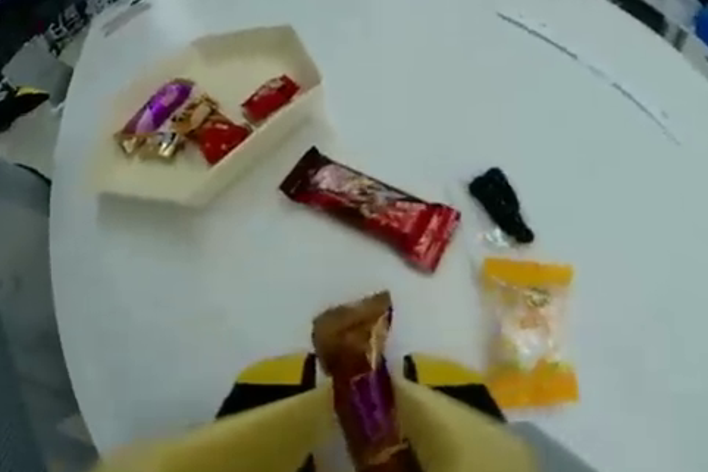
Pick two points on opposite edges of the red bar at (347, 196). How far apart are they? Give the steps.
Physical size ≈ 9.6 cm
Edge pixels: (292, 170), (447, 244)
Apparent size = √((447 − 292)² + (244 − 170)²) = 172 px
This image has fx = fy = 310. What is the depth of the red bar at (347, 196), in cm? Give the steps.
Distance from the camera = focal length × physical size ÷ apparent size = 310 × 9.6 ÷ 172 = 17.3 cm
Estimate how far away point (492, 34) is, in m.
0.285
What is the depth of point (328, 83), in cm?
23.8
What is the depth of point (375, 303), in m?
0.128
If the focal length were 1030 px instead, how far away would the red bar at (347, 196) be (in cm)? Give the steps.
Distance from the camera = focal length × physical size ÷ apparent size = 1030 × 9.6 ÷ 172 = 57.5 cm
